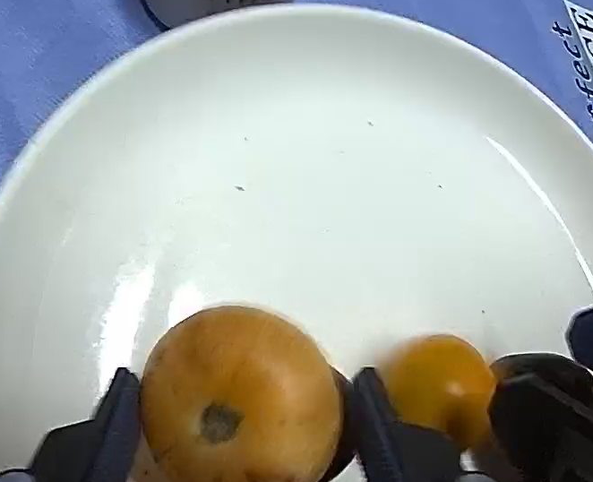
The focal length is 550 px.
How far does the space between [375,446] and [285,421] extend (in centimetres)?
1.9

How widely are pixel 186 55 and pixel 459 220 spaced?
0.119 meters

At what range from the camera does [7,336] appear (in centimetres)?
12.8

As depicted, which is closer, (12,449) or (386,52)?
(12,449)

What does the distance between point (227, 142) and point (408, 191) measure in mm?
71

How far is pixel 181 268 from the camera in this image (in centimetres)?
17.0

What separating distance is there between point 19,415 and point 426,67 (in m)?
0.188

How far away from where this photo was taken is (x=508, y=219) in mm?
217

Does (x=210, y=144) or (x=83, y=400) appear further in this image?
(x=210, y=144)

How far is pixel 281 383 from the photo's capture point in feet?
0.351

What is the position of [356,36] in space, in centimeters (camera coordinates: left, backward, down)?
(-2.3, -19.7, -7.7)

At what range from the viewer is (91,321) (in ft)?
0.500

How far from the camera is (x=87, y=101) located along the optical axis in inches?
5.91

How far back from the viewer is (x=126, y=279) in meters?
0.162

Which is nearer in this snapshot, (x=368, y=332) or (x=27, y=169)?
(x=27, y=169)

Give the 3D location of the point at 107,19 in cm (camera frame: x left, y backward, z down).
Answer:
(7.6, -20.4, -9.1)

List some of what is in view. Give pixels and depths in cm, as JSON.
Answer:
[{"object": "speckled tan fruit", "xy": [242, 408], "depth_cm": 10.5}]

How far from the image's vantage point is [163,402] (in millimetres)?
109
